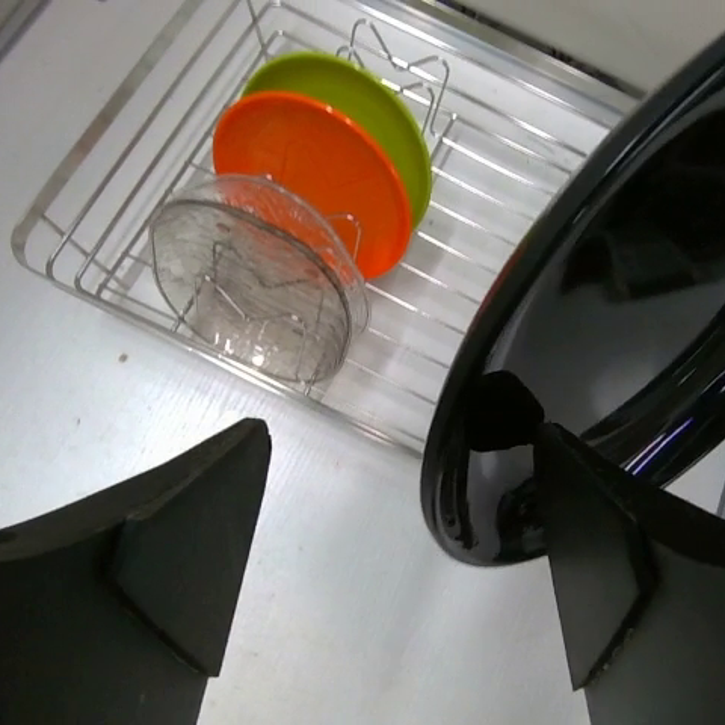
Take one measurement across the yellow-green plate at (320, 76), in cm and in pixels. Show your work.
True size: about 12.7 cm
Edge pixels: (274, 59), (431, 179)
Size in pixels = sqrt((431 - 274)^2 + (179 - 59)^2) = 198 px
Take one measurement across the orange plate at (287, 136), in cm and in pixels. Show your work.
True size: about 14.0 cm
Edge pixels: (230, 107), (408, 234)
Size in pixels = sqrt((408 - 230)^2 + (234 - 107)^2) = 219 px
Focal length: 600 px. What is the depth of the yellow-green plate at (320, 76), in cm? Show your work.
Distance from the camera = focal length * true size / size in pixels = 600 * 12.7 / 198 = 38.5 cm
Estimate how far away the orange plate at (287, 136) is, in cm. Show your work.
Distance from the camera = focal length * true size / size in pixels = 600 * 14.0 / 219 = 38.4 cm
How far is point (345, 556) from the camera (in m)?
0.436
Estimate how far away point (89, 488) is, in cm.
42.2
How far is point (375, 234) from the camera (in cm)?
41.9
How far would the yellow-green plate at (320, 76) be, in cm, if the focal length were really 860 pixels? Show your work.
Distance from the camera = focal length * true size / size in pixels = 860 * 12.7 / 198 = 55.2 cm
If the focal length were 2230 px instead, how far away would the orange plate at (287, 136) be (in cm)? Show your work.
Distance from the camera = focal length * true size / size in pixels = 2230 * 14.0 / 219 = 142.6 cm
